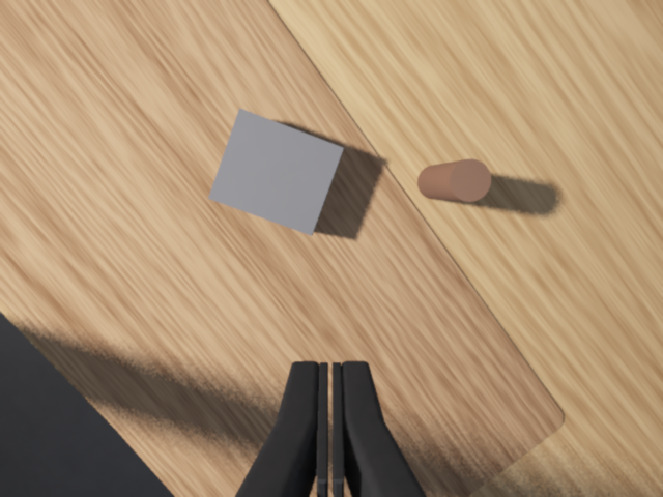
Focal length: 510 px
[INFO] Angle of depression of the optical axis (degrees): 82
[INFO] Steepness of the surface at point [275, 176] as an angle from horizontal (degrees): 0
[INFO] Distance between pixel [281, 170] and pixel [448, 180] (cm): 11.4
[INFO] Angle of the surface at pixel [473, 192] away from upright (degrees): 90
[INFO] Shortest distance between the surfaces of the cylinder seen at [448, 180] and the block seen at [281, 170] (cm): 6.6
